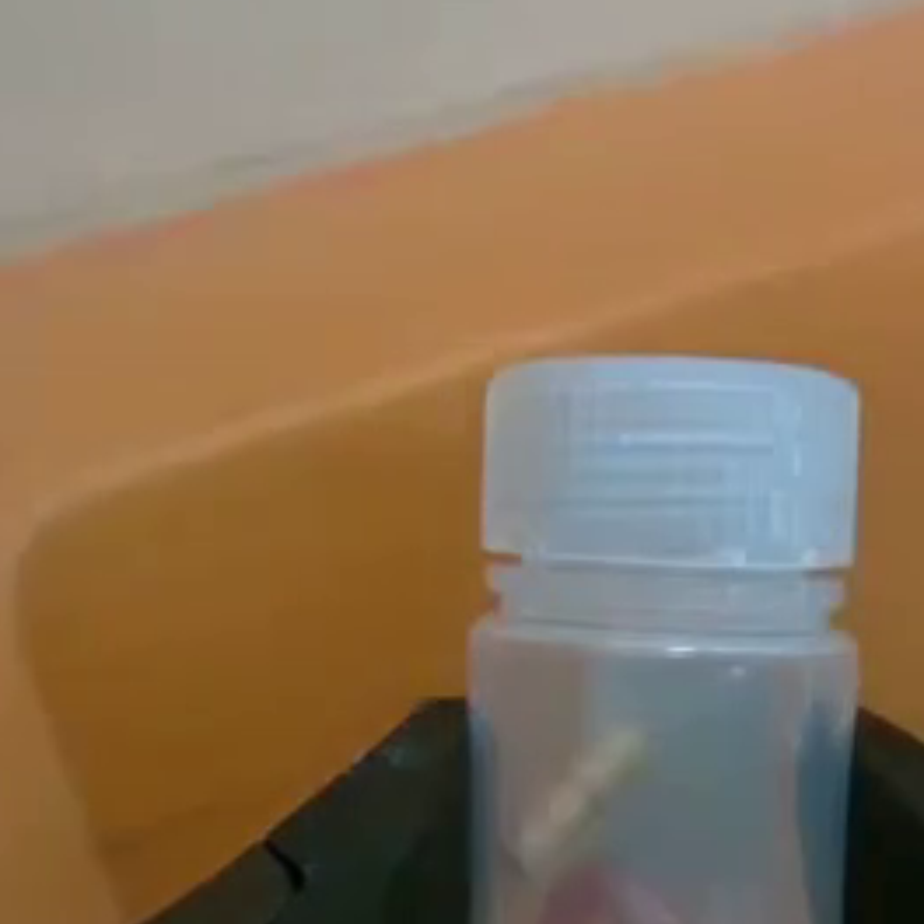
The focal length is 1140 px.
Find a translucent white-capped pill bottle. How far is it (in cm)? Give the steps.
Position in the image: (663, 820)
Endpoints: (474, 759), (848, 769)
Span in the image = √((848 − 474)² + (769 − 759)²) = 374 px
True span ≈ 3.1 cm
Distance = focal length × true span / span in the image = 1140 × 3.1 / 374 = 9.4 cm
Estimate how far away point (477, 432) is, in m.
0.145
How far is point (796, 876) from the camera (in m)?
0.093
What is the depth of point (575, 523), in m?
0.094
